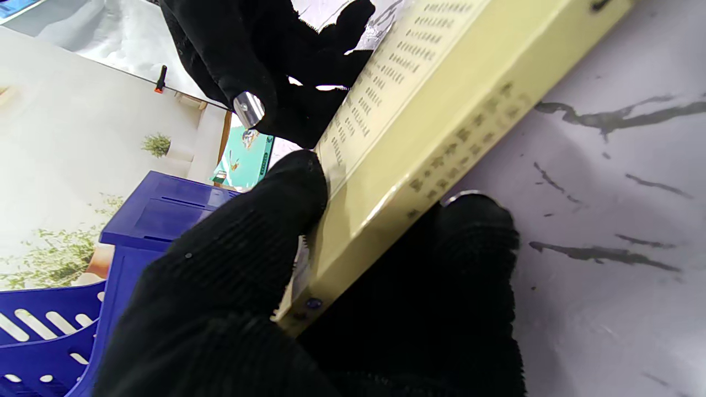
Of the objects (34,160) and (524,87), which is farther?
(34,160)

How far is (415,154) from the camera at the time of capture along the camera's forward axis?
0.233 feet

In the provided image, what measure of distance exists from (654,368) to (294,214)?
8.8 centimetres

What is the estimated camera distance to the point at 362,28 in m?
0.185

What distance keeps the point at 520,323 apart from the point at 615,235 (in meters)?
0.035

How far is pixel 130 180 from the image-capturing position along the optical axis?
719 mm

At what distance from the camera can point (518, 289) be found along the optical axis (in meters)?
0.092

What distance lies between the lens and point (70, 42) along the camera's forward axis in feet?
6.055

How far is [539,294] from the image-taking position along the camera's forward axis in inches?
3.42

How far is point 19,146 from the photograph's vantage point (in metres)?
0.625

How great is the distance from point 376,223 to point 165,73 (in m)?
1.252

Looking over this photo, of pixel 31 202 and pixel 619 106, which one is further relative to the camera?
pixel 31 202

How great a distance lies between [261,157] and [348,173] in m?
0.338

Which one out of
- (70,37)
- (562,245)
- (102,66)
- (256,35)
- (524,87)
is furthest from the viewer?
(70,37)

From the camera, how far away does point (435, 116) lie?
0.237 ft

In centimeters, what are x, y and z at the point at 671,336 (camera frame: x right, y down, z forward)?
(7.0, 2.7, 6.2)

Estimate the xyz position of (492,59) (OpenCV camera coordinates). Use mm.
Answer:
(32, -32, 64)

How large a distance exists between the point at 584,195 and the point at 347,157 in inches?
2.83

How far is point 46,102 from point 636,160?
1.067 metres

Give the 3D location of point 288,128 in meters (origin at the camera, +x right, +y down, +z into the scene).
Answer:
(-0.032, -0.049, 0.184)

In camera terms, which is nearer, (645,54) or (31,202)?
(645,54)

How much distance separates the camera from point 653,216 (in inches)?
2.72

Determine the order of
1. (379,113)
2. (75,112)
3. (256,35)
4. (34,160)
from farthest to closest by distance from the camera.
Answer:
(75,112)
(34,160)
(256,35)
(379,113)
